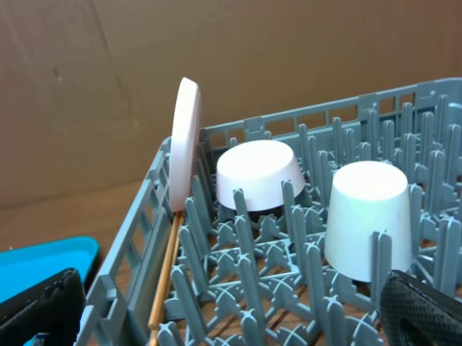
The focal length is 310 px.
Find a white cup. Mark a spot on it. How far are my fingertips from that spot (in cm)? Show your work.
Where the fingertips would meet: pixel (230, 286), depth ≈ 9.5 cm
White cup: pixel (370, 196), depth ≈ 23.7 cm
Forward = object depth - fingertip depth = 23.7 - 9.5 = 14.2 cm
Right of the fingertips ≈ 10.6 cm
Down from the fingertips ≈ -1.6 cm
Total distance = √(forward² + right² + down²) = √(14.2² + 10.6² + (-1.6)²) = 17.8 cm
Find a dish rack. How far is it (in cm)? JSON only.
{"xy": [452, 128], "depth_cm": 41.1}
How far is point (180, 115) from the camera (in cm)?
35.6
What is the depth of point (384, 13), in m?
0.531
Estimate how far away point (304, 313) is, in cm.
27.3
